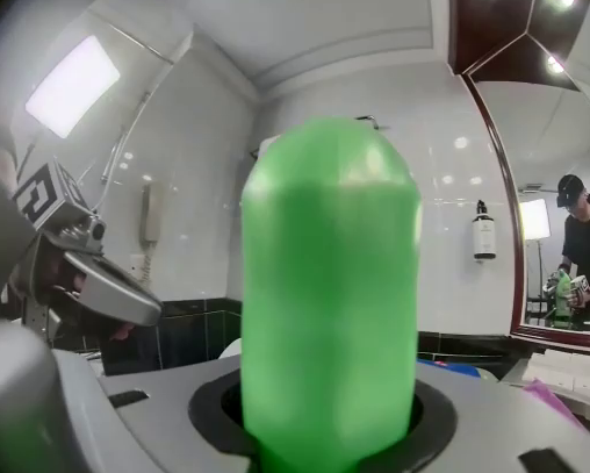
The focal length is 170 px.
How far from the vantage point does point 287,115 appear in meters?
0.907

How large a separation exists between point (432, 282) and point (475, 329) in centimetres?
20.0

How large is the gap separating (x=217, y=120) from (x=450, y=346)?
4.551 ft

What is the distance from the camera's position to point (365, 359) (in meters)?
0.045

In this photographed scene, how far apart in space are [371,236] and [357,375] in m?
0.046

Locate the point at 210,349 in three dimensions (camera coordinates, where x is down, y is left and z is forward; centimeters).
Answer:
(53.2, 43.1, 73.2)

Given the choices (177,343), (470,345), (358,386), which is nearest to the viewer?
(358,386)

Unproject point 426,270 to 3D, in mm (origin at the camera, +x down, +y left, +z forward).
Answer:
(92, -386, 421)

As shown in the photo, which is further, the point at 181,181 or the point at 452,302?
the point at 181,181

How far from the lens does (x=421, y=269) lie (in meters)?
0.430

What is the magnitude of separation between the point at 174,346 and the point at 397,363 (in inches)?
34.59

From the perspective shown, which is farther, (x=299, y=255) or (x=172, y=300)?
(x=172, y=300)

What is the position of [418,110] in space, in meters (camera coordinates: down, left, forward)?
(-0.525, -0.467, 0.528)

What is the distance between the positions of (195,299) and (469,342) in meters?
1.040

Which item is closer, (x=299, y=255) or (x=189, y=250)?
(x=299, y=255)

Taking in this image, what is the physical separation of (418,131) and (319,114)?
473 mm

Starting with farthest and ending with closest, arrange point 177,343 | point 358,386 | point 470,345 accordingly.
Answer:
point 177,343 → point 470,345 → point 358,386

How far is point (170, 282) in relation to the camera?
64.0 cm

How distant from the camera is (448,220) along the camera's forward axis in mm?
412

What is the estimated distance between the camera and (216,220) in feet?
2.823

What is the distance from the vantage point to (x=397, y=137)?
555 mm

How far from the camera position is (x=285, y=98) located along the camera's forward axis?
0.970m

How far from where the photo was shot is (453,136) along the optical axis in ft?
1.444
